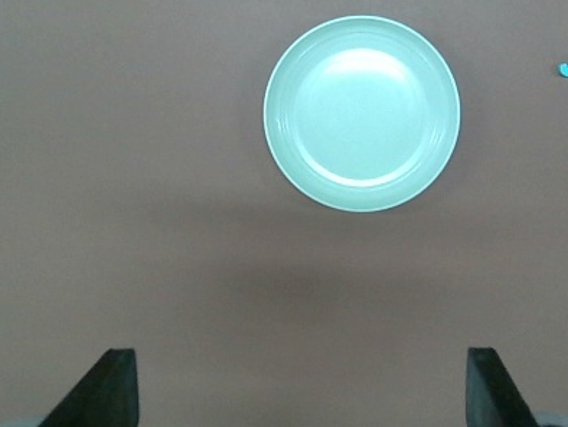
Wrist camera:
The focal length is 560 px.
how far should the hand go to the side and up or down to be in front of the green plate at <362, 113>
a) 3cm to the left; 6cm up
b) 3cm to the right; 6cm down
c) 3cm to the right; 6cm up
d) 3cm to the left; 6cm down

c

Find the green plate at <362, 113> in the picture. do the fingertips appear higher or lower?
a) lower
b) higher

a

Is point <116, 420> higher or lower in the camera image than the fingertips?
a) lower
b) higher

a

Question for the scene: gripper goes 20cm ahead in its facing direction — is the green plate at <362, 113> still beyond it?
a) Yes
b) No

a

